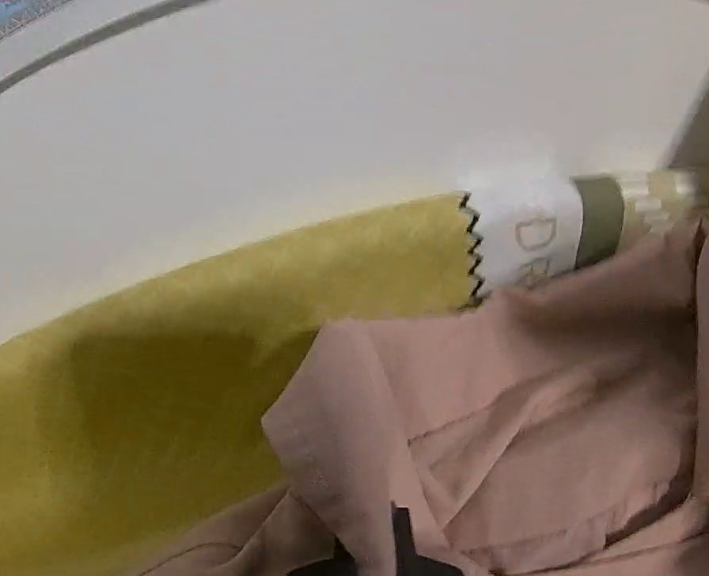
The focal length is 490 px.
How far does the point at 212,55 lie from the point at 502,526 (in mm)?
164

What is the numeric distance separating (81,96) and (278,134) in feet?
0.212

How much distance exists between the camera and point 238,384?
0.178m

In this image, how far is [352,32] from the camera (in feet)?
0.442

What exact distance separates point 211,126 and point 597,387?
0.509 ft

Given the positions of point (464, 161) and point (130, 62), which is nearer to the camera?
point (130, 62)

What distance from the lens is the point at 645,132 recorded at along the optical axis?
17.3 centimetres

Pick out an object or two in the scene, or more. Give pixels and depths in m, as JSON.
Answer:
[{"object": "dusty pink jacket", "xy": [573, 430], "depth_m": 0.142}, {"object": "yellow cloth", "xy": [66, 460], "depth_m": 0.174}]

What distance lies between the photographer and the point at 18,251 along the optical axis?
0.148 metres

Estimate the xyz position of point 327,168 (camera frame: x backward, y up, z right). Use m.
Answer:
(-0.163, 0.041, -0.009)

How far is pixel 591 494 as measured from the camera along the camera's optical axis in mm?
127

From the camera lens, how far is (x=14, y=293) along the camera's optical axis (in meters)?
0.156

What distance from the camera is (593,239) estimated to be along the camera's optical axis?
188 millimetres

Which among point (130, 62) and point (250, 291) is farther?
point (250, 291)

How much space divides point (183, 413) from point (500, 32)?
178mm

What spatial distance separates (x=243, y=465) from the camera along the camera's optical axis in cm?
17.6

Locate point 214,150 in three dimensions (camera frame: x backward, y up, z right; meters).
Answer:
(-0.150, 0.046, -0.044)

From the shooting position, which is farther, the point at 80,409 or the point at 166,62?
the point at 80,409
